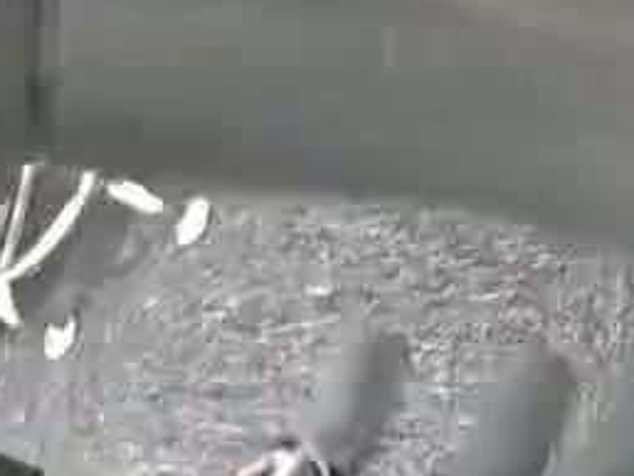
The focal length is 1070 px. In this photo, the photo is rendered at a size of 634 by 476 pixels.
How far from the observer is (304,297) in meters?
0.874

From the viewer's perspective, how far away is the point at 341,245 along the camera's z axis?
86.3cm

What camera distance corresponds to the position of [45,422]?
104.1 centimetres

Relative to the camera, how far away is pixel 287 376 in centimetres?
86.4

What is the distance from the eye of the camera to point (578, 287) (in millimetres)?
710

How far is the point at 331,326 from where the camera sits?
847 millimetres

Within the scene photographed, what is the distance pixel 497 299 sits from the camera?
751mm

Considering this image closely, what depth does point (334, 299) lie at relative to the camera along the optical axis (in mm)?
853

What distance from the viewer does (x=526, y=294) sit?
2.414 ft
